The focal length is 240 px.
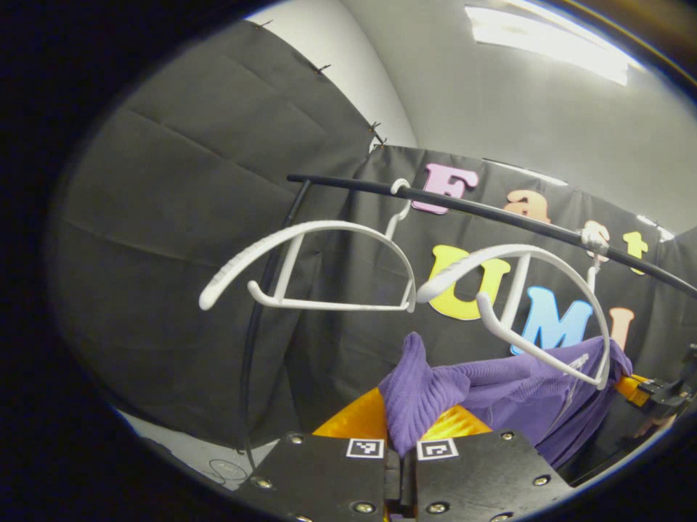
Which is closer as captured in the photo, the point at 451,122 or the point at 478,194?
the point at 478,194

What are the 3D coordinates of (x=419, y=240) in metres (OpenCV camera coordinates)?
(0.306, -0.104, 0.971)

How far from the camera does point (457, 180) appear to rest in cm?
99.8

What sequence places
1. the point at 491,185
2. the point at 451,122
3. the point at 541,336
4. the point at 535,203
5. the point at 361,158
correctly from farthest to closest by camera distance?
the point at 451,122
the point at 361,158
the point at 491,185
the point at 535,203
the point at 541,336

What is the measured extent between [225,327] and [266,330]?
17.2cm

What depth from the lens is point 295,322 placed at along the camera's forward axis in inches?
37.68

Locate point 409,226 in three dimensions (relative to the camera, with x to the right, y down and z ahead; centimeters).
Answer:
(26.9, -17.8, 100.6)

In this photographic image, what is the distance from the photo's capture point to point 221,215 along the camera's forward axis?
25.91 inches

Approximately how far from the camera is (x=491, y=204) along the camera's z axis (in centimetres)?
90.1

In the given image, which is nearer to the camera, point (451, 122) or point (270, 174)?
point (270, 174)

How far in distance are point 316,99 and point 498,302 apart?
1.275m

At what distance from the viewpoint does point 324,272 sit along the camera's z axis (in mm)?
1012

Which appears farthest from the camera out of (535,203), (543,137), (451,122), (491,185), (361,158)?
(451,122)

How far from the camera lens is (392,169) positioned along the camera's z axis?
113.6 centimetres

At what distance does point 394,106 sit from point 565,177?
2.182 metres

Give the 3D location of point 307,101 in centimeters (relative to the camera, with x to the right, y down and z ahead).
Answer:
(-23.0, -78.9, 77.8)

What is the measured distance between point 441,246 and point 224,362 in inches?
41.36

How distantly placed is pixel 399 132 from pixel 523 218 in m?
2.281

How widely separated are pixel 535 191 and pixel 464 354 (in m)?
0.954

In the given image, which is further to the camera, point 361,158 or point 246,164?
point 361,158

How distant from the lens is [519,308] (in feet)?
2.248

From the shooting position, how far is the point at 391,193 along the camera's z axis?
0.974 feet

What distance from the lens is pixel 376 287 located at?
0.939m
